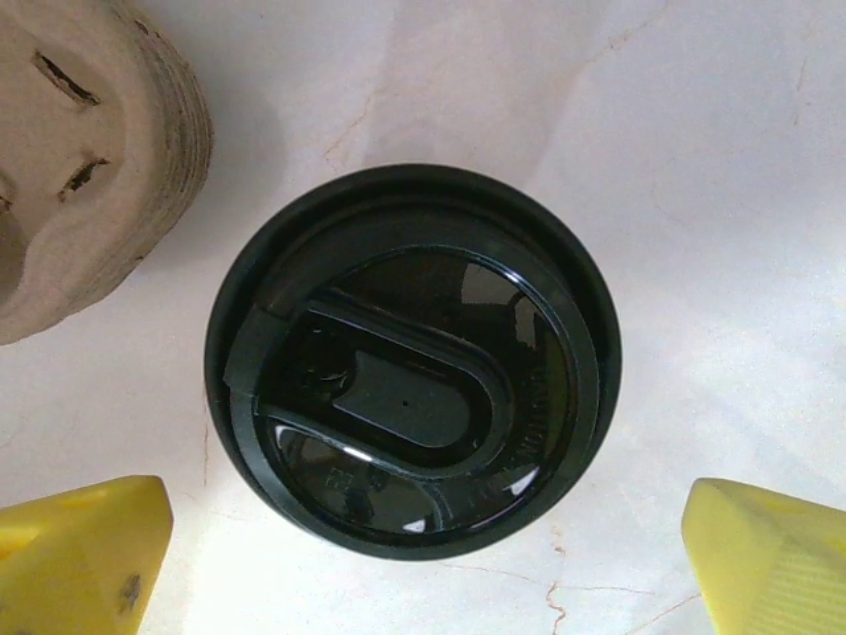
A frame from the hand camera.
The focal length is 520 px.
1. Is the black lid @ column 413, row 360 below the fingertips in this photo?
no
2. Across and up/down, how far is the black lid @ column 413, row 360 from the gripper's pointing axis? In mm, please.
3 to the left, 22 up
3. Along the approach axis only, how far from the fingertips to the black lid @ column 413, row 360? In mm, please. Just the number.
14
